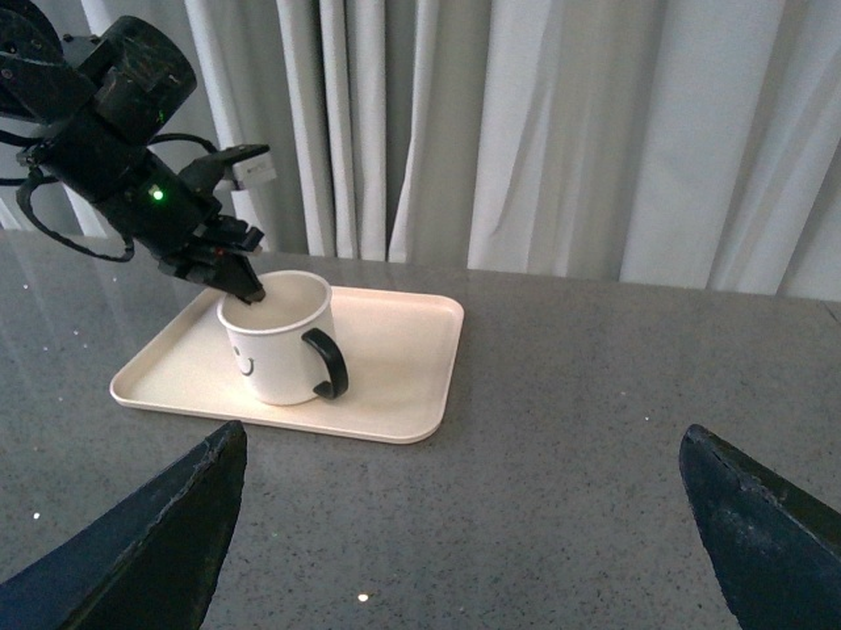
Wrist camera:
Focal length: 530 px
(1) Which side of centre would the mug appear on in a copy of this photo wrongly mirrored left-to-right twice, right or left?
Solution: left
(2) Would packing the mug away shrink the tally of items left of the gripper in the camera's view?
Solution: yes
